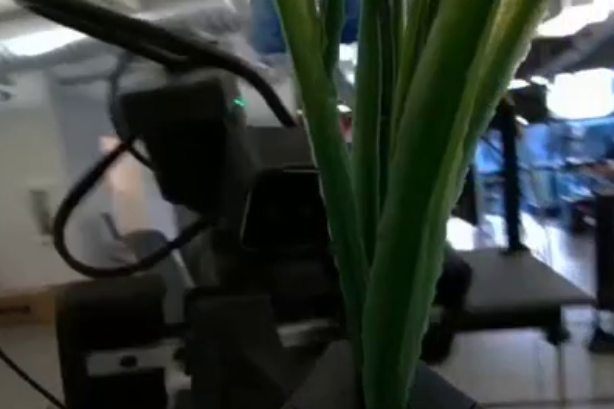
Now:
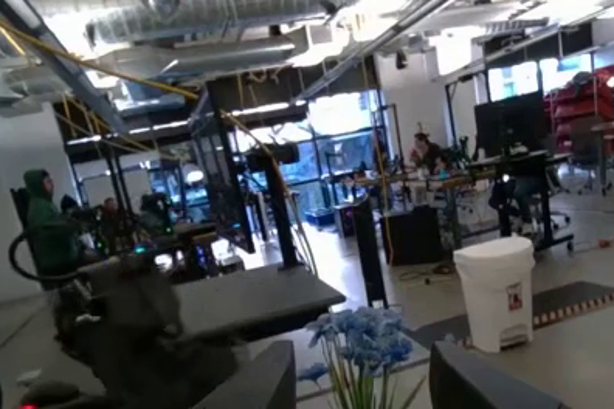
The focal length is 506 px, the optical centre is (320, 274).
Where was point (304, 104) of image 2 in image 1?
[543, 82]
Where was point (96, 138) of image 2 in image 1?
hidden
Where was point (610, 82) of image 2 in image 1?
out of view
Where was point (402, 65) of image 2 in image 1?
out of view
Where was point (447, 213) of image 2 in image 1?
out of view
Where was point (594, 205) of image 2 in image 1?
out of view
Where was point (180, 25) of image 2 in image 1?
out of view
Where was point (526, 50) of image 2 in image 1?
out of view
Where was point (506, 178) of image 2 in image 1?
out of view
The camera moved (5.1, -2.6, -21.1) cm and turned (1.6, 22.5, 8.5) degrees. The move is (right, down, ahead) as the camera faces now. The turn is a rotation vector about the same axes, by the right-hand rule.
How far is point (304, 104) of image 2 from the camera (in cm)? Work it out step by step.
Match in image 1: (543, 82)
Lens distortion: small
Corrected for the turn = (543, 82) rotated by (-1.6, -22.5, -8.5) degrees = (305, 98)
Parallax in y = 98 - 104 = -6 px, too small to triangulate
Depth by eye: about 561.3 cm
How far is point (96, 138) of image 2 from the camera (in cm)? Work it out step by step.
Match in image 1: hidden, so can't triangulate
Depth by eye: about 543.1 cm
